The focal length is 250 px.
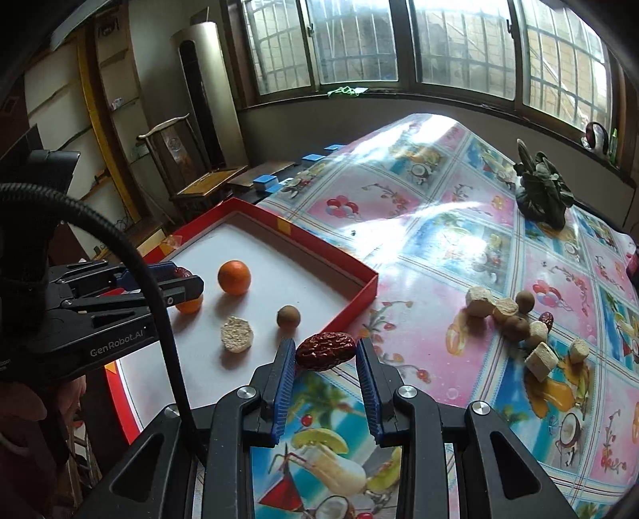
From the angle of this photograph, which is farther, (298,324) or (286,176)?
(286,176)

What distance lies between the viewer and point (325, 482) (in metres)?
0.128

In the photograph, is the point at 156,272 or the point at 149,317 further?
the point at 156,272

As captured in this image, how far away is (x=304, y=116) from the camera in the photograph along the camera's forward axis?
1.346 m

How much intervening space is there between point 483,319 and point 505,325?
25 mm

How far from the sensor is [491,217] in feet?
0.991

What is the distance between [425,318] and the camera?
209 mm

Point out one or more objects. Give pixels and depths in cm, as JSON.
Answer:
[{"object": "tablecloth", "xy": [439, 248], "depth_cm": 26.8}]

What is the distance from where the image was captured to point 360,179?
0.355 m

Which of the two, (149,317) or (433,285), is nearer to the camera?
(149,317)

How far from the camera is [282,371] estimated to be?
3.67 inches

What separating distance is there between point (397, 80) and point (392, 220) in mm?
1300

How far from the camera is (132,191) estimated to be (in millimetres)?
1358

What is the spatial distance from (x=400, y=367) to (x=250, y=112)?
2.039 meters

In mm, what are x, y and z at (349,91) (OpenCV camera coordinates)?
(158, -1084, 1070)

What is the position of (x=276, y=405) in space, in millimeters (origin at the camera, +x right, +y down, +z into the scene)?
(-15, 40, 74)

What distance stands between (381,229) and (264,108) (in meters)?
1.741

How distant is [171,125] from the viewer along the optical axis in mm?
1147
